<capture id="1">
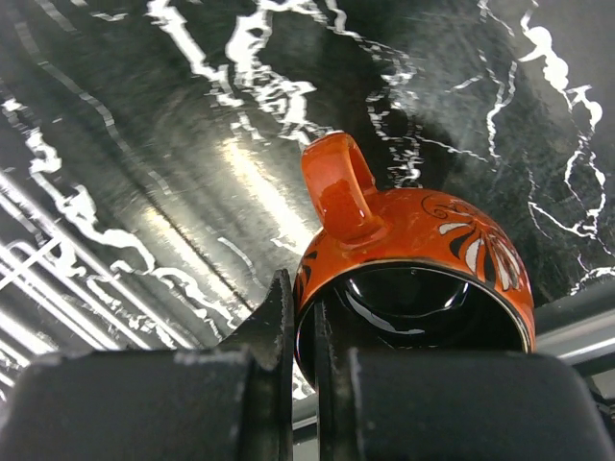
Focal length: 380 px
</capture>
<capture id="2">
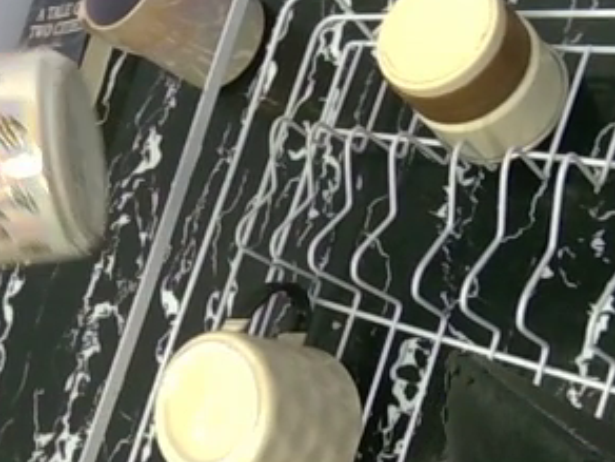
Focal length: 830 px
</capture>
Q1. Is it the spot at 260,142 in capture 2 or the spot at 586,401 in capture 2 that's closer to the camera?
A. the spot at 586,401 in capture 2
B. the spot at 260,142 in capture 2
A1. A.

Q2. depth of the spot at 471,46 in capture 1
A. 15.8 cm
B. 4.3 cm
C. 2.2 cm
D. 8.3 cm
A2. A.

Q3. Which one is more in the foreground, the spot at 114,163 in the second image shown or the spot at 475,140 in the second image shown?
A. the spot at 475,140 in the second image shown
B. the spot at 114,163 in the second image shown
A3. A.

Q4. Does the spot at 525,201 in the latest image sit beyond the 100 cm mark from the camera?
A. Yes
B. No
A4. B.

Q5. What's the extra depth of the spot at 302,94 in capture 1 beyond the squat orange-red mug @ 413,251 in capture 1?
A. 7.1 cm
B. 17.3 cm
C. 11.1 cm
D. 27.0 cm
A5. A.

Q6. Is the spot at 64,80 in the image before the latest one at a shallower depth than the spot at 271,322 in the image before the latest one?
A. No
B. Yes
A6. A.

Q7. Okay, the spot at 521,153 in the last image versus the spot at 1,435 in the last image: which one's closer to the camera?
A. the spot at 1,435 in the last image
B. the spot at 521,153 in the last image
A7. B.

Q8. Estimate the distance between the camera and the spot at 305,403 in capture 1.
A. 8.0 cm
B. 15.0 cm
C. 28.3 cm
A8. C.

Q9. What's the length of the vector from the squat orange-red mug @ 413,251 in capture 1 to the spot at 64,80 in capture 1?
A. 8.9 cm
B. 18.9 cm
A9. B.

